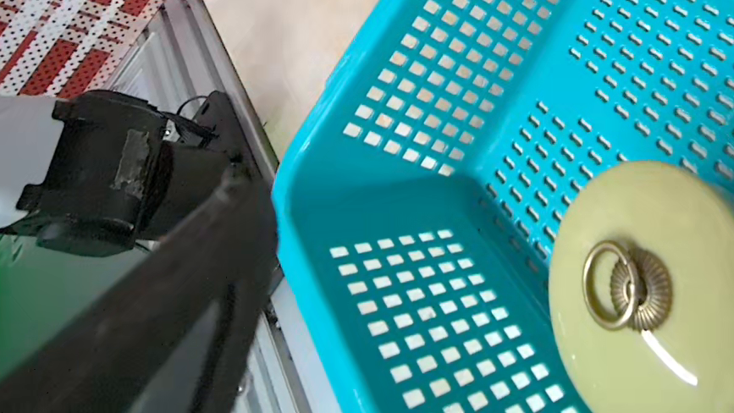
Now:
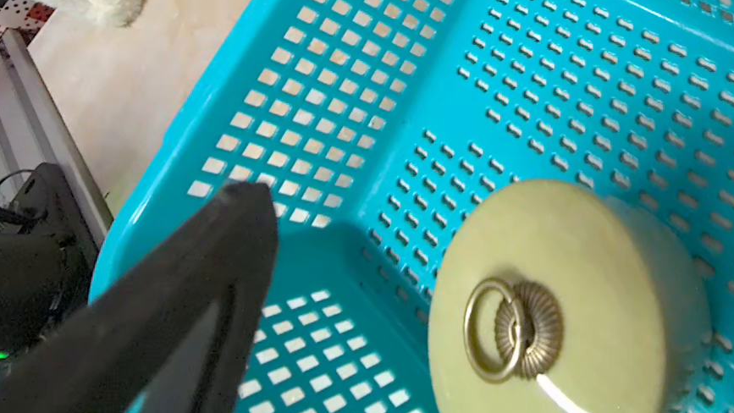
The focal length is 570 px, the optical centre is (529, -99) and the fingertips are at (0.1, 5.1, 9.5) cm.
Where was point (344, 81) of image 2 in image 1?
[470, 51]
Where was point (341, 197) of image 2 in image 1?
[463, 152]
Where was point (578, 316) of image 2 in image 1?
[685, 287]
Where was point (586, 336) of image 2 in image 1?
[692, 304]
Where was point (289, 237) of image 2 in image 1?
[420, 180]
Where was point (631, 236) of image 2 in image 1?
out of view
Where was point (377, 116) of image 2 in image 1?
[496, 84]
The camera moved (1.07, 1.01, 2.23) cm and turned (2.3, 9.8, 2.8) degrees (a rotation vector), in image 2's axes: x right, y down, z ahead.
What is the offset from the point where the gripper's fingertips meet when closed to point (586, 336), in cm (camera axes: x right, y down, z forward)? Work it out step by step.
In image 1: (692, 304)
Lens distortion: small
With the camera's turn undone = (692, 304) rotated by (-2.3, -9.8, -2.8) degrees = (613, 318)
Parallax in x = 613 − 586 = 27 px
Pixels from centre = 613 − 529 = 84 px
Depth = (focal length × move right − pixels from centre × move ahead) / parallax = (570 × 1.07 − 84 × 2.23) / 27 = (609.9 − 187.32) / 27 = 422.58 / 27 = 15.7 cm
Right of the camera ≈ 1.6 cm
Down from the camera ≈ 11.2 cm
From the fingertips = (right, down, depth) − fingertips = (1.6, 11.2, 15.7) − (0.1, 5.1, 9.5) = (1.5, 6.1, 6.2) cm
Between the fingers? no
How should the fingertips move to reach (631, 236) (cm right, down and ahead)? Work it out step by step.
In image 1: out of view, so can't triangulate
Depth by eye ≈ 17.8 cm
Right of the camera ≈ 3.2 cm
Down from the camera ≈ 9.8 cm
From the fingertips = (right, down, depth) − fingertips = (3.2, 9.8, 17.8) − (0.1, 5.1, 9.5) = (3.1, 4.7, 8.3) cm
Between the fingers? no
